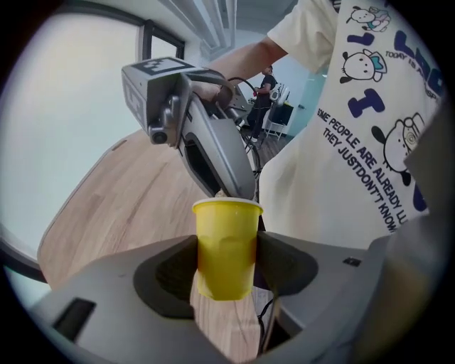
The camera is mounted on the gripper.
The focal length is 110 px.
Between pixel 289,108 and the yellow cup located at 226,234, the distance is three hundred fifty centimetres.
The actual distance between pixel 212,274 and pixel 149,206 is close to twenty-seven centimetres.
Between pixel 281,111 and pixel 142,192, the distance is three hundred forty-one centimetres.
Measured from the camera, the yellow cup located at 226,234 is seven centimetres away.
By my estimate, pixel 142,192 is twenty-seven centimetres from the camera.
In terms of distance to the camera, between pixel 235,190 and pixel 289,108 the larger belongs to pixel 289,108.
